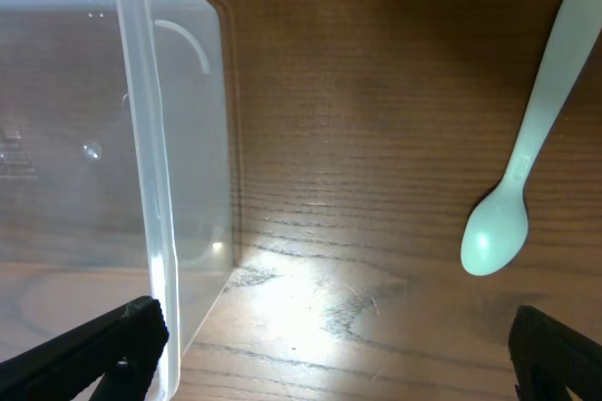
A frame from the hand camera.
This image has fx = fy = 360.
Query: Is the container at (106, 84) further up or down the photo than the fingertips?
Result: The container at (106, 84) is further up in the photo.
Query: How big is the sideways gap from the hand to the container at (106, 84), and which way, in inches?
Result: 5.2 in to the left to line up with the container at (106, 84).
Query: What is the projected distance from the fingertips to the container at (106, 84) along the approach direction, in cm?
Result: Approximately 14.4 cm.
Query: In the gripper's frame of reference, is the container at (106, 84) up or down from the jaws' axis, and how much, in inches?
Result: In gripper coordinates, the vertical correction needed to align with the container at (106, 84) is 1.8 in up.
